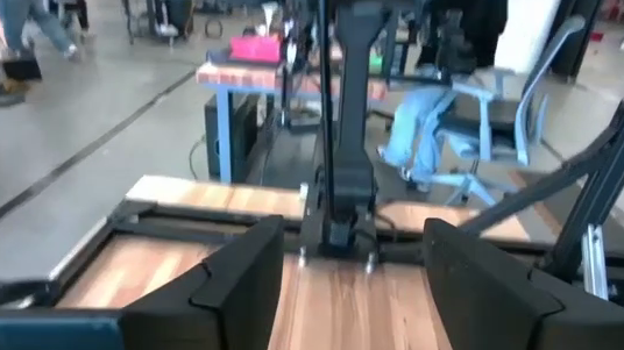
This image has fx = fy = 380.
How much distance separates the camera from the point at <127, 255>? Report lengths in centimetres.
Around 58.4 centimetres.
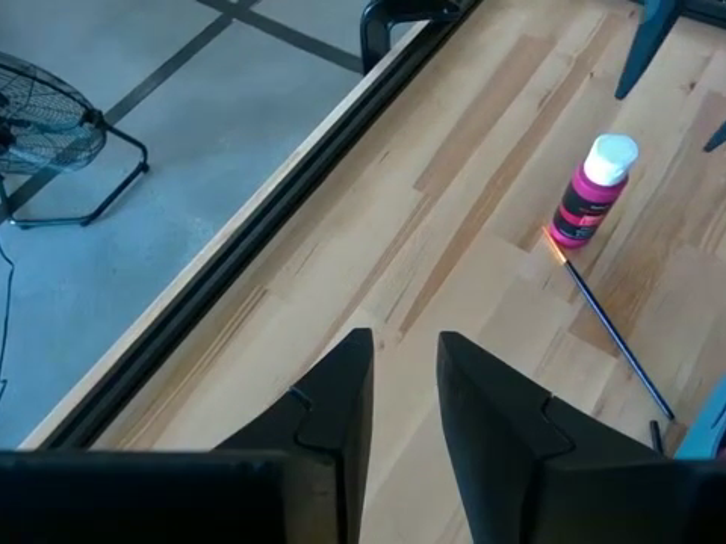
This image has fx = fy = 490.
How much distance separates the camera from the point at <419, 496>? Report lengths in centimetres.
Around 31.2 centimetres.
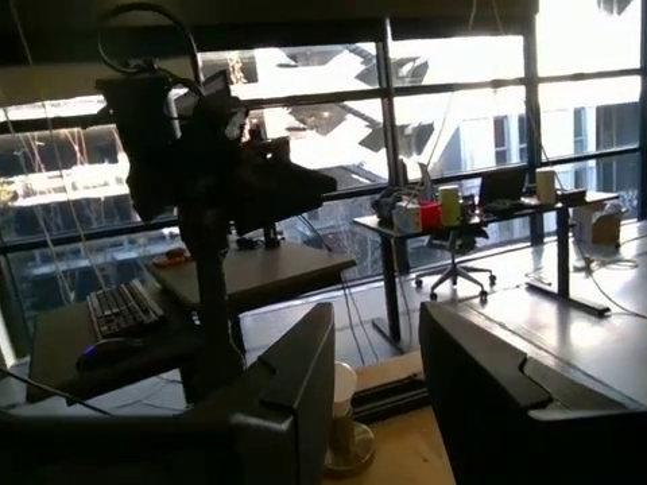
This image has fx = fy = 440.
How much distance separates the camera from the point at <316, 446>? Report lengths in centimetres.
Around 7.4 centimetres.
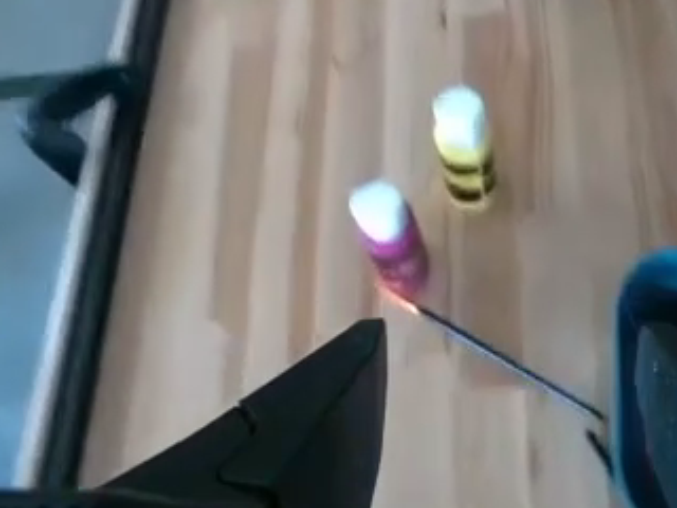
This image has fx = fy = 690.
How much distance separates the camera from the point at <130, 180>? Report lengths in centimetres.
Around 53.0 centimetres.
